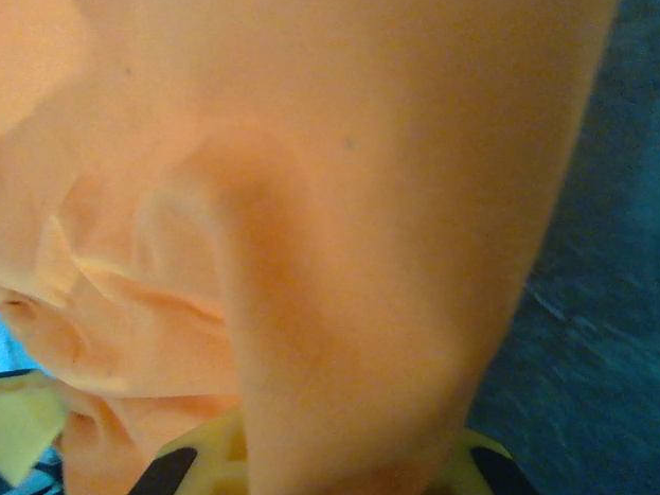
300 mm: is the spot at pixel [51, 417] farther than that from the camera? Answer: no
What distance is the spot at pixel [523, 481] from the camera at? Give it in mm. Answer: Depth: 55 mm.
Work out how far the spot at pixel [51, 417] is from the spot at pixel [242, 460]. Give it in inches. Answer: Somewhere around 7.5 in.
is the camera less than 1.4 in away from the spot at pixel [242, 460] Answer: no
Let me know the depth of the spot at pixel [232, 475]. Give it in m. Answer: 0.058 m from the camera.
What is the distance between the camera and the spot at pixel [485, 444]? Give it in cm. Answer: The camera is 6.4 cm from the spot at pixel [485, 444].
